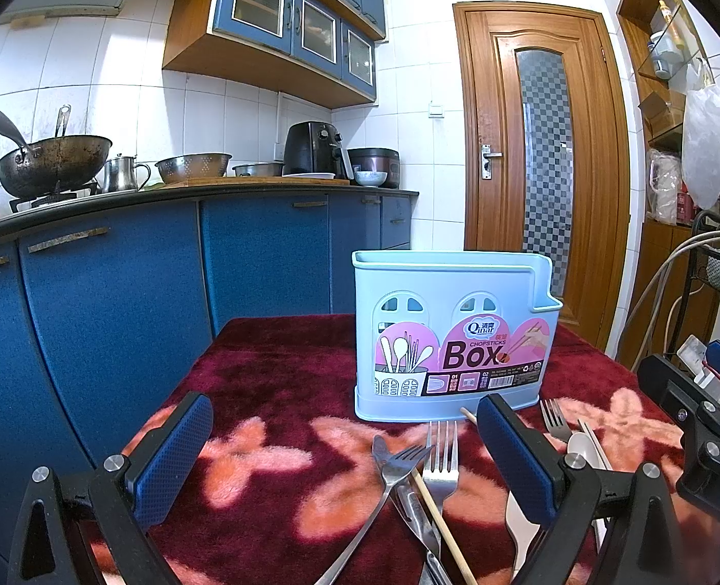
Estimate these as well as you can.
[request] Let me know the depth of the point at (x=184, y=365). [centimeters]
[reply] 58 cm
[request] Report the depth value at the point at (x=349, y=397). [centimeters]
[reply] 30 cm
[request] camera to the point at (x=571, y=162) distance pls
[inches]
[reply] 47 in
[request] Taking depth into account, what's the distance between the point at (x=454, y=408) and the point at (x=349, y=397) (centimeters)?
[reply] 10 cm
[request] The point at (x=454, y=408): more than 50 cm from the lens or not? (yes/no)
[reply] No
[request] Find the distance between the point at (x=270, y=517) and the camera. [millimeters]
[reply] 151 mm
